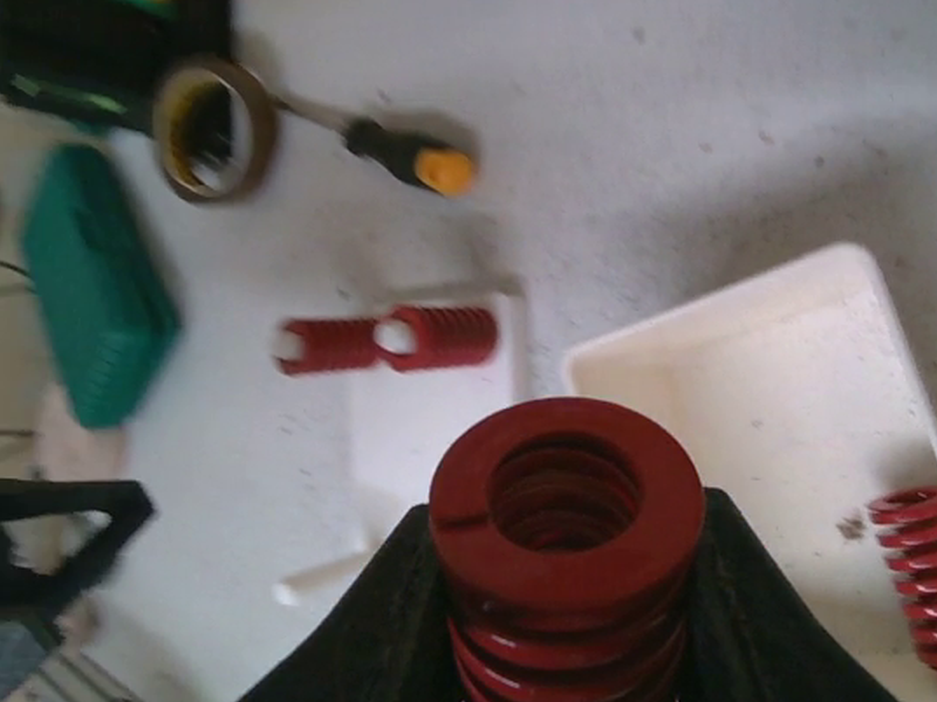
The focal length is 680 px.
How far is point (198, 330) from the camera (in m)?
0.500
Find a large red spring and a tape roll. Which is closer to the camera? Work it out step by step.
Large red spring: at (567, 507), depth: about 9.6 cm
Tape roll: at (199, 79), depth: about 45.3 cm
Comparison: 9.6 < 45.3
Answer: large red spring
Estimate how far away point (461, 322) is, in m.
0.309
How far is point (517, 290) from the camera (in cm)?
34.0
